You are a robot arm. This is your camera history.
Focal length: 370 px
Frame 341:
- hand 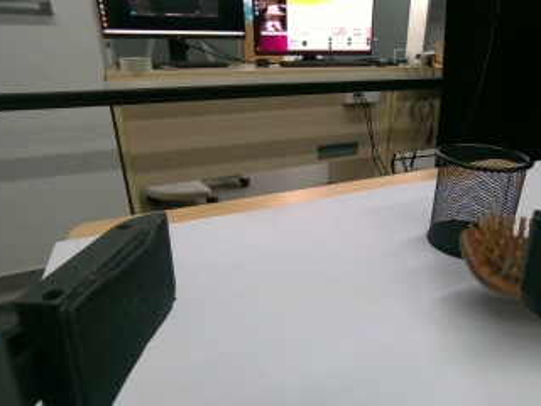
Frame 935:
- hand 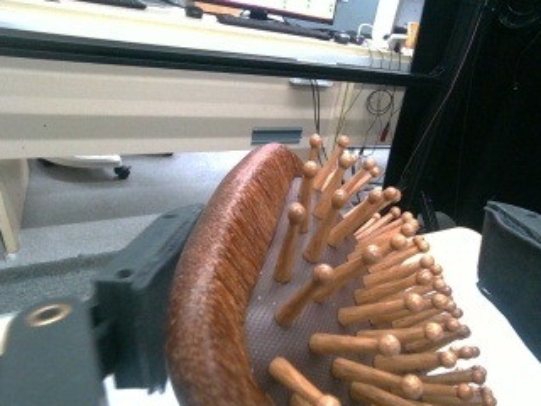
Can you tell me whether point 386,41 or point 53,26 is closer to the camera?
point 53,26

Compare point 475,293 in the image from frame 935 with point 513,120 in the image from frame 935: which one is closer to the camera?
point 475,293 in the image from frame 935

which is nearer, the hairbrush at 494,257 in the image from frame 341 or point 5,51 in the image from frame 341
hairbrush at 494,257 in the image from frame 341

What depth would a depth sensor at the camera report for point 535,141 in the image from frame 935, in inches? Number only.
44.6

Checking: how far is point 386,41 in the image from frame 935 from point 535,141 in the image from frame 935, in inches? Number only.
29.0

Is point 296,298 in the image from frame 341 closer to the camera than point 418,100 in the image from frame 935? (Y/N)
Y

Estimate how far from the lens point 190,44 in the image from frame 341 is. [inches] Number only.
73.1

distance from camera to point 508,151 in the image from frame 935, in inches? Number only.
48.2

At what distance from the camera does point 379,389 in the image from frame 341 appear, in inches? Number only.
8.7

